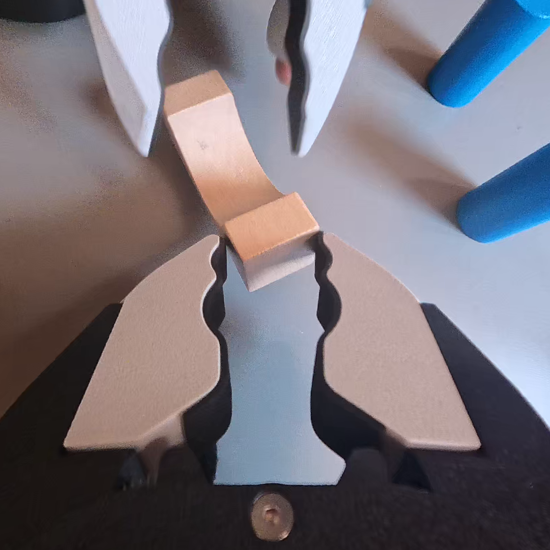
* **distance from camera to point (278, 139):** 0.187 m.
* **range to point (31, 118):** 0.169 m.
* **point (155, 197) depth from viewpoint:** 0.172 m.
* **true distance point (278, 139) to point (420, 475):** 0.165 m.
